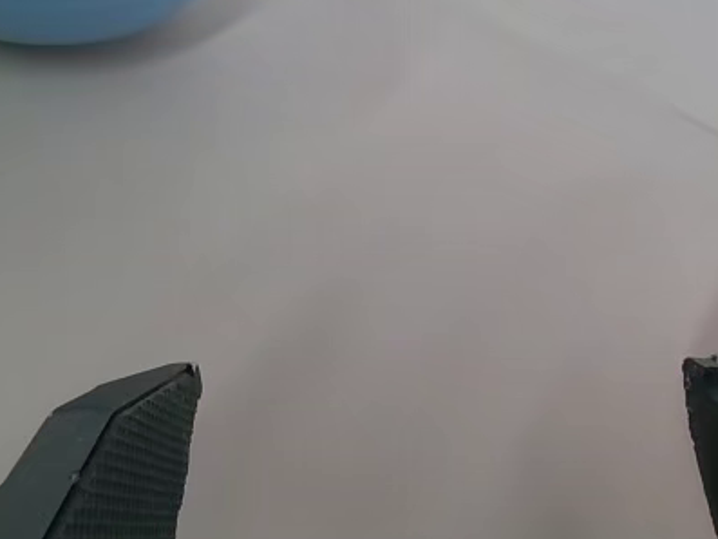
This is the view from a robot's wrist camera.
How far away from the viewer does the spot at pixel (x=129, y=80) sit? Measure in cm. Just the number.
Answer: 23.3
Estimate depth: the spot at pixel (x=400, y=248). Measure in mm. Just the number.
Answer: 209
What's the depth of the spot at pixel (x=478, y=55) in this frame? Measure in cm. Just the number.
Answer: 28.3
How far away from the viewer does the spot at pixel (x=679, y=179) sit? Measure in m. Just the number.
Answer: 0.257
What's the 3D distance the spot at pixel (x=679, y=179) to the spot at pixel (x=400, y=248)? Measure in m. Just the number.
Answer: 0.117
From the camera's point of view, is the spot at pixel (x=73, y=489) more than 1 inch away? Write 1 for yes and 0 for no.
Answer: 1
